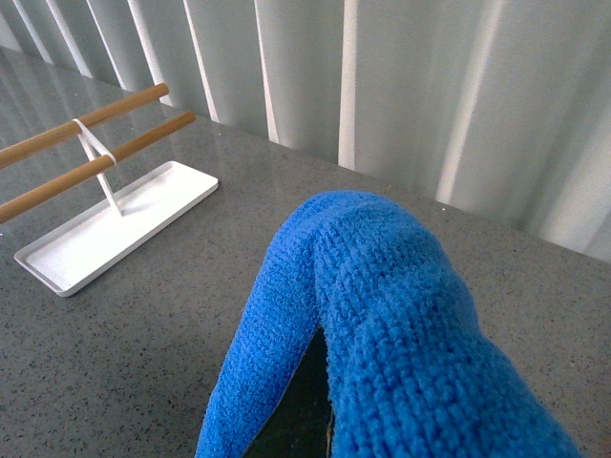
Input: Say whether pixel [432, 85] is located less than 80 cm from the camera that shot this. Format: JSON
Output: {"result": true}
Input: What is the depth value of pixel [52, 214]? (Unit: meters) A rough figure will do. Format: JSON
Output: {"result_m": 0.51}
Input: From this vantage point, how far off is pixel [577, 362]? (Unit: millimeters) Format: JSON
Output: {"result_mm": 335}
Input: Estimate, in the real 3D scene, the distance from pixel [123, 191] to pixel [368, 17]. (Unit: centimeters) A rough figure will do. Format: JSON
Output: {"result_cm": 39}
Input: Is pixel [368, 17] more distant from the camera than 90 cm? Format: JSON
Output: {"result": false}
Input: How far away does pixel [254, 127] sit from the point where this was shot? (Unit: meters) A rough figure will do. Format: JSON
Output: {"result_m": 0.68}
